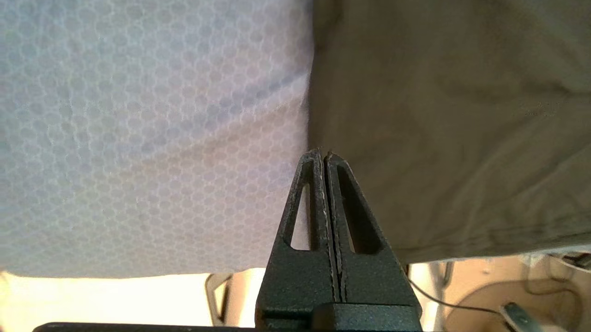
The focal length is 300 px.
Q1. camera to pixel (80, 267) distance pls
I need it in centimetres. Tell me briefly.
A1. The range from the camera to pixel (80, 267) is 22.3 cm.

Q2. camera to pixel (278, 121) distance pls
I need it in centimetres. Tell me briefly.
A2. The range from the camera to pixel (278, 121) is 18.1 cm.

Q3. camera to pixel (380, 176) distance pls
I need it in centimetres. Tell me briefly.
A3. The range from the camera to pixel (380, 176) is 20.0 cm.

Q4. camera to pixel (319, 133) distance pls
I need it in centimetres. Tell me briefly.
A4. The range from the camera to pixel (319, 133) is 18.3 cm.

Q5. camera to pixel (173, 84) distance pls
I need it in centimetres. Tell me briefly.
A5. The range from the camera to pixel (173, 84) is 16.5 cm.

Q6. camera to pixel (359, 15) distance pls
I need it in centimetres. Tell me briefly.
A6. The range from the camera to pixel (359, 15) is 16.2 cm.

